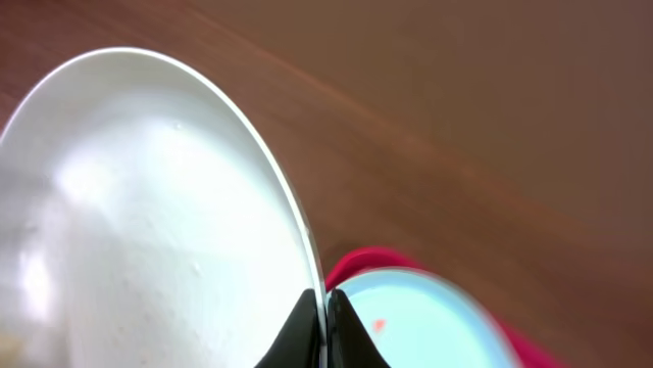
3D dist the white plate at (152, 225) to the point at (563, 72): 355 millimetres.
distance camera to the white plate at (152, 225): 142 millimetres.
range to the point at (193, 318): 140 millimetres.
the point at (563, 72) camera distance: 301 millimetres.
distance the point at (445, 175) to the point at (193, 318): 351 millimetres.
camera depth of the point at (184, 339): 141 millimetres.
